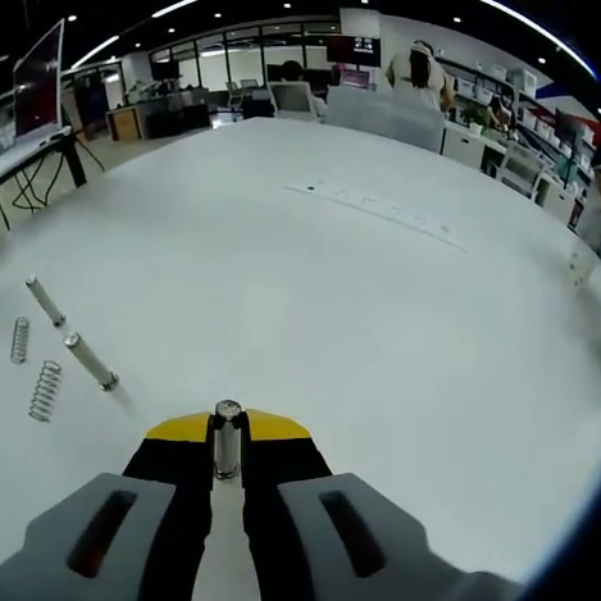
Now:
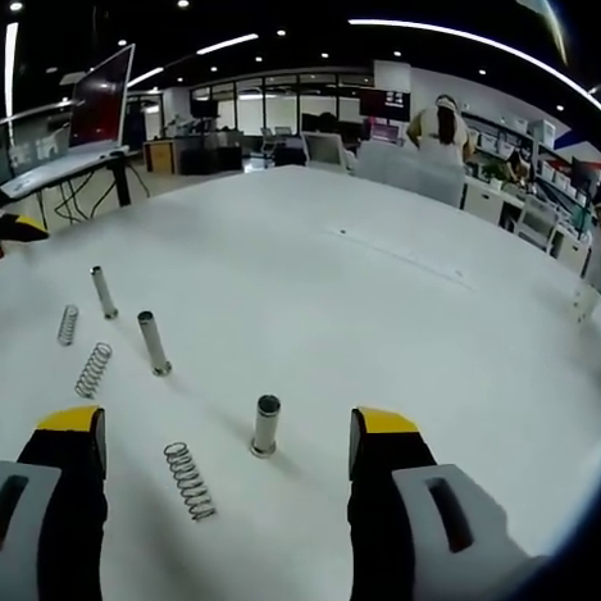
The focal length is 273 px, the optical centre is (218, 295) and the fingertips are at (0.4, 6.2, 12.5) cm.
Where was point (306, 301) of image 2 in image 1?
[271, 279]
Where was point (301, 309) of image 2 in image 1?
[265, 290]
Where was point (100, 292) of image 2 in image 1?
[43, 303]
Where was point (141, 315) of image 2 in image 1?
[71, 338]
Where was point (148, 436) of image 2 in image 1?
[98, 457]
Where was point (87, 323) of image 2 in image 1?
[37, 336]
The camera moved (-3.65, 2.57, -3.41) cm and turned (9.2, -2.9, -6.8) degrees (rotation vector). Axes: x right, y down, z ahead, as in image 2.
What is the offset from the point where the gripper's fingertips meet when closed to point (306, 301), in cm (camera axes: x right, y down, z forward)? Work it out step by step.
Same point in image 1: (271, 279)
Lens distortion: small
With the camera's turn undone = (271, 279) rotated by (-9.2, 2.9, 6.8) degrees = (285, 330)
Disparity in y = 330 - 301 = 29 px
Pixels from centre = 330 - 295 = 35 px
Depth = (focal length · move down - pixels from centre · move ahead) / disparity = (273 · 2.57 - 35 · (-3.41)) / 29 = (701.61 - (-119.35)) / 29 = 820.96 / 29 = 28.3 cm
Right of the camera ≈ 9.5 cm
Down from the camera ≈ 0.6 cm
From the fingertips = (right, down, depth) - fingertips = (9.5, 0.6, 28.3) - (0.4, 6.2, 12.5) = (9.1, -5.6, 15.8) cm
Between the fingers? no
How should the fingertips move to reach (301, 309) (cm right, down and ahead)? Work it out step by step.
Same point in image 1: (265, 290)
Lens distortion: small
With the camera's turn undone = (265, 290) rotated by (-9.2, 2.9, 6.8) degrees = (278, 341)
Disparity in y = 341 - 309 = 32 px
Pixels from centre = 341 - 295 = 46 px
Depth = (focal length · move down - pixels from centre · move ahead) / disparity = (273 · 2.57 - 46 · (-3.41)) / 32 = (701.61 - (-156.86)) / 32 = 858.47 / 32 = 26.8 cm
Right of the camera ≈ 8.4 cm
Down from the camera ≈ 1.4 cm
From the fingertips = (right, down, depth) - fingertips = (8.4, 1.4, 26.8) - (0.4, 6.2, 12.5) = (8.0, -4.8, 14.3) cm
Between the fingers? no
